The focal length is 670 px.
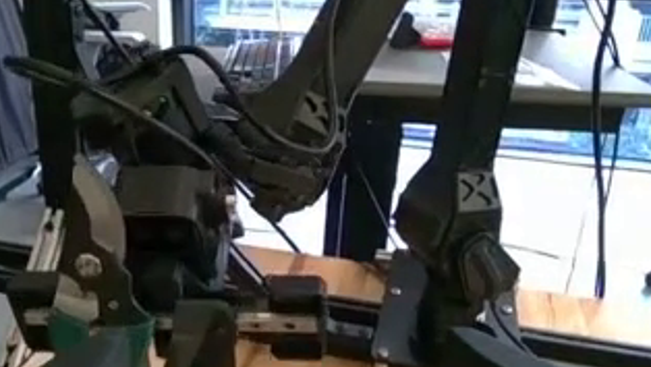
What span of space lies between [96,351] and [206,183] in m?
0.285

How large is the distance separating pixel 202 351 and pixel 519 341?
35.8 cm

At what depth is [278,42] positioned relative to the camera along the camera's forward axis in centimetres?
144.3

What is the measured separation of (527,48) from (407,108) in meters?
0.359

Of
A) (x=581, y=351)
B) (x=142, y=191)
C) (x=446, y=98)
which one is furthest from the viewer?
(x=581, y=351)

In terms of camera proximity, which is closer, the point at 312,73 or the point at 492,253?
the point at 312,73

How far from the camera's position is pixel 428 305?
1.999 ft

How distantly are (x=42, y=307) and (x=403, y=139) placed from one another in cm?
71.7

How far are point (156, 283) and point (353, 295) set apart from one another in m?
0.369

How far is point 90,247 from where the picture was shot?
0.326 meters

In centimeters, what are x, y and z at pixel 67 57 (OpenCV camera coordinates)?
(-21.9, -10.8, 55.5)

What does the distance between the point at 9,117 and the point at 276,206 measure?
3.070 metres

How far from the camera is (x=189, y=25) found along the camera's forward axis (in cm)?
369.5

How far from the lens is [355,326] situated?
61.9 centimetres

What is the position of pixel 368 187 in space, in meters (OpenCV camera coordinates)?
(0.060, 0.008, 1.030)

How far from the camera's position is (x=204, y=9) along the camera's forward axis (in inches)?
144.57

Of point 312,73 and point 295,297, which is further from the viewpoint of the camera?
point 312,73

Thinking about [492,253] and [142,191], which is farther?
[492,253]

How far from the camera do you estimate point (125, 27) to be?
8.889 feet

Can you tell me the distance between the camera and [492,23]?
1.657 ft

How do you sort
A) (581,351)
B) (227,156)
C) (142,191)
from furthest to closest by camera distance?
(581,351) > (227,156) > (142,191)

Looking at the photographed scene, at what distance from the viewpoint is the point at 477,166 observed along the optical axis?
21.77 inches

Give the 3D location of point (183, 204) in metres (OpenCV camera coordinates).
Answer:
(-0.076, 0.011, 0.354)
